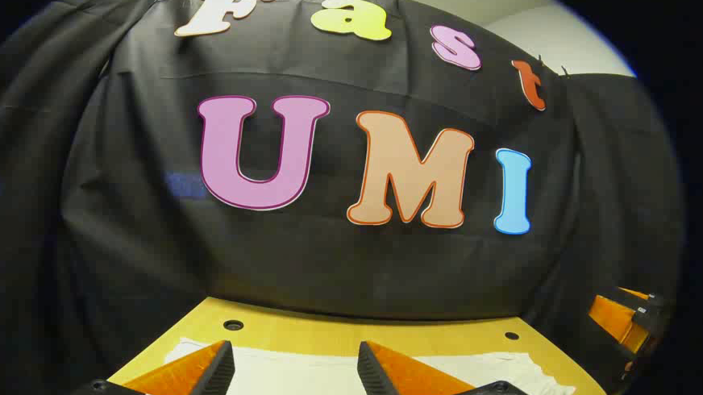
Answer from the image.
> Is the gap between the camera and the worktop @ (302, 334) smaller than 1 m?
Yes.
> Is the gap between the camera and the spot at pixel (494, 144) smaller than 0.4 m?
No.
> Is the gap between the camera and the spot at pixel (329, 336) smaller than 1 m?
Yes.
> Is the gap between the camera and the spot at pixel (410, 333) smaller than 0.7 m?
Yes.
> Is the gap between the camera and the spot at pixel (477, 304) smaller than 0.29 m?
No.
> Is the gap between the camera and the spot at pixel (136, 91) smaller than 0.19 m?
No.
